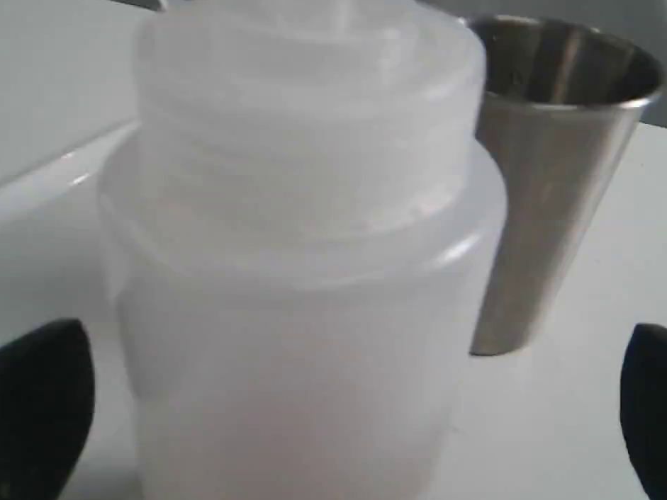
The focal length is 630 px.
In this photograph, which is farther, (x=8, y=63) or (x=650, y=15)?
(x=650, y=15)

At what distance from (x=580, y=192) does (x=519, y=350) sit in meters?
0.084

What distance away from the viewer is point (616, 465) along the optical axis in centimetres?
22.8

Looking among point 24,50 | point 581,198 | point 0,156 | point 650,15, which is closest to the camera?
point 581,198

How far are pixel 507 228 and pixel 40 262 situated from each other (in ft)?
0.673

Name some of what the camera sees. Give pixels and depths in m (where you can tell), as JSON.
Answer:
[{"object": "cup", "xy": [549, 205], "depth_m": 0.216}, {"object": "bottle", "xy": [301, 277]}]

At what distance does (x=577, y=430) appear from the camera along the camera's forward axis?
0.239 metres

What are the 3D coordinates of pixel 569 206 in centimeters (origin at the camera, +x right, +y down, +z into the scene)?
(8.2, -1.5, 21.8)

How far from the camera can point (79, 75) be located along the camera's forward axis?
45.3 centimetres

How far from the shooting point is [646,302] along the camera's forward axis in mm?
305

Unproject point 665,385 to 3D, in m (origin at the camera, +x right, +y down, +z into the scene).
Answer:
(0.051, 0.021, 0.097)

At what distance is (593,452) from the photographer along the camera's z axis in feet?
0.759

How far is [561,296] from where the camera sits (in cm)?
30.3

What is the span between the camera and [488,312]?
255mm

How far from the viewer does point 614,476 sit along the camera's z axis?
225 millimetres

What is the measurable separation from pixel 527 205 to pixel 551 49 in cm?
7.9

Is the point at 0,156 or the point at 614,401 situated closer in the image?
the point at 614,401
